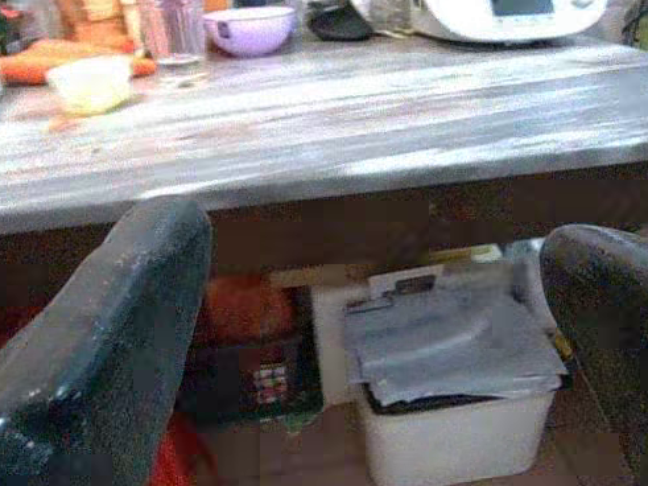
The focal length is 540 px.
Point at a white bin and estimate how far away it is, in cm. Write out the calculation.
Position in the image: (463, 444)
Edge pixels: (365, 442), (538, 443)
Apparent size = √((538 − 365)² + (443 − 442)²) = 173 px
Real size ≈ 29.3 cm
Depth = focal length × real size ÷ apparent size = 540 × 29.3 ÷ 173 = 91.5 cm
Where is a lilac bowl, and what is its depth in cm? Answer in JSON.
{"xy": [248, 32], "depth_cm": 77.6}
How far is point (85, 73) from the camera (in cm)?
54.2
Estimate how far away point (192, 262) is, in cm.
9.0
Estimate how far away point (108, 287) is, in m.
0.07
